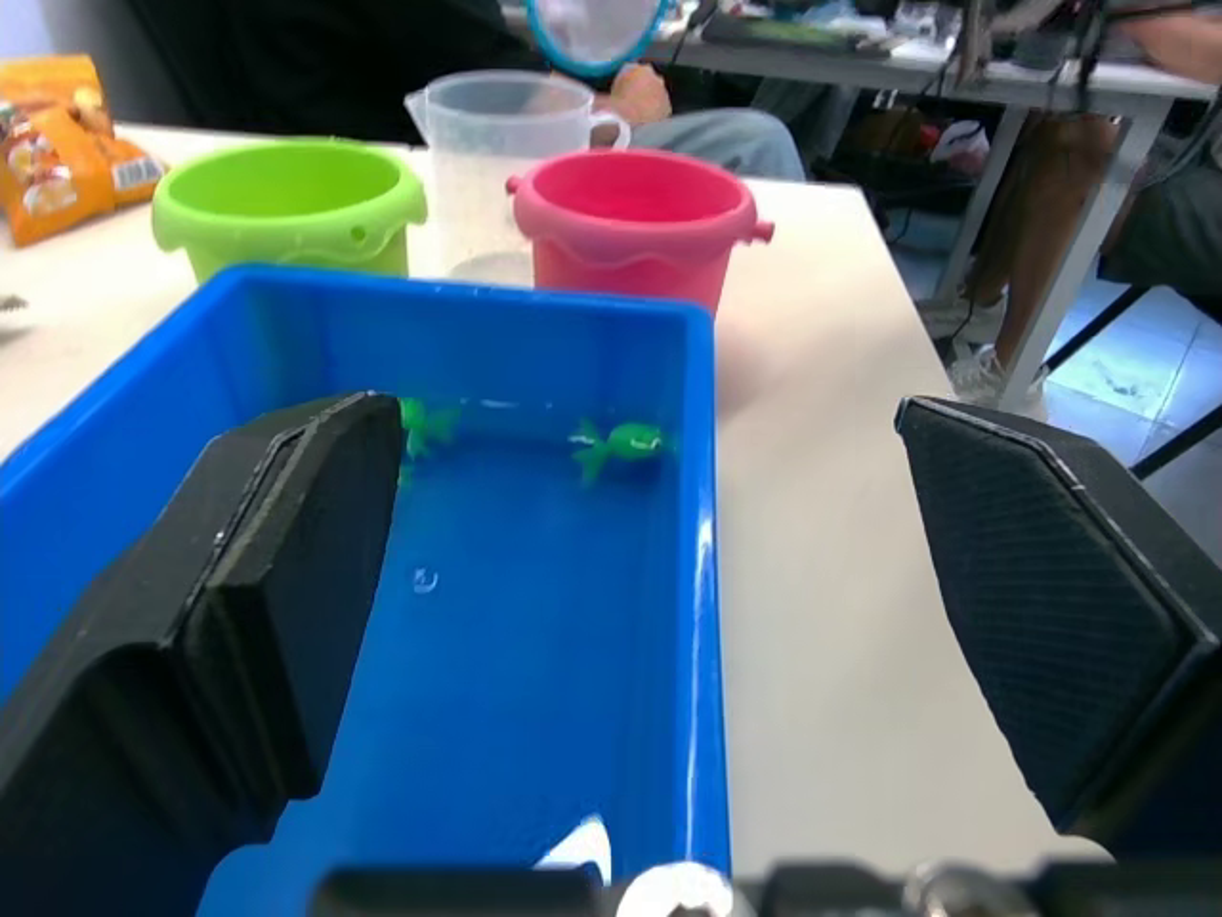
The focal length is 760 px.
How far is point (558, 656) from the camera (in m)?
0.240
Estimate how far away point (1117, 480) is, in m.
0.069
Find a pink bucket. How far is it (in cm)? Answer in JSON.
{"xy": [592, 191], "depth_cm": 39.5}
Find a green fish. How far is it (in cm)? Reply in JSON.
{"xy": [634, 440], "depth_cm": 30.9}
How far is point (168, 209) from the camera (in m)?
0.314
